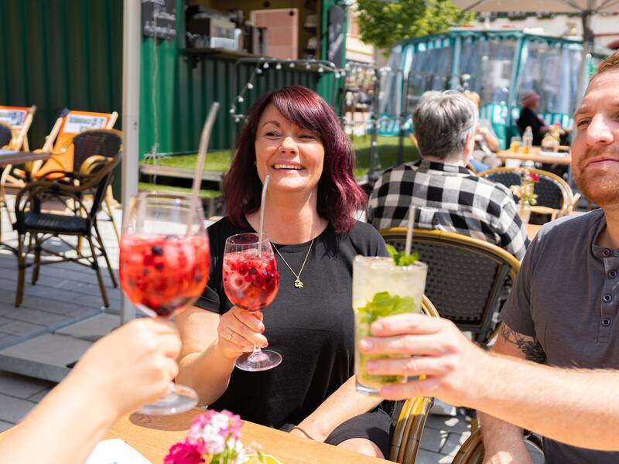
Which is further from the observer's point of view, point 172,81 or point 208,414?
point 172,81

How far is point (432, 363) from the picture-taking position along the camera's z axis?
861 mm

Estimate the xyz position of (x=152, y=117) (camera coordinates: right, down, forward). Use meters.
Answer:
(-2.08, -1.52, 8.32)

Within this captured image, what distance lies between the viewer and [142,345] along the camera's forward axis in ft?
2.46

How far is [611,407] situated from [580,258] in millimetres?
636

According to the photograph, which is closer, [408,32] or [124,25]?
[124,25]

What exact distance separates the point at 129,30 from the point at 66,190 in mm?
1872

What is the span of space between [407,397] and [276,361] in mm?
808

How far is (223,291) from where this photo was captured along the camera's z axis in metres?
1.83

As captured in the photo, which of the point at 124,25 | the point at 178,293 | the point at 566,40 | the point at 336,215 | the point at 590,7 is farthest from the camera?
the point at 566,40

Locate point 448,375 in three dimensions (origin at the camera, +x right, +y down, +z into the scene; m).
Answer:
(0.19, 0.20, 0.88)

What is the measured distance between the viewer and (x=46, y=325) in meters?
3.97

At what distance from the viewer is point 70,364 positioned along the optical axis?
130 inches

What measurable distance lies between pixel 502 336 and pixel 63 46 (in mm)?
8138

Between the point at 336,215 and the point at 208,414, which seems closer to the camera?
the point at 208,414

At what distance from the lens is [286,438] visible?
1.26 metres

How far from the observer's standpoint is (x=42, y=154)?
4328 millimetres

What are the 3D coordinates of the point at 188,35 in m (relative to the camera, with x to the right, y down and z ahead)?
(-1.67, -2.72, 8.70)

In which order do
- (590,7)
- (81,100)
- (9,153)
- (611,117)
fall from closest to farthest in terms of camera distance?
(611,117) < (9,153) < (590,7) < (81,100)

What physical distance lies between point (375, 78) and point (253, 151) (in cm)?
766

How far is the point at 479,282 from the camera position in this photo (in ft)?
8.63

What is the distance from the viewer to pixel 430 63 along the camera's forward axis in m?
17.2

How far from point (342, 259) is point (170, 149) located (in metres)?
7.34
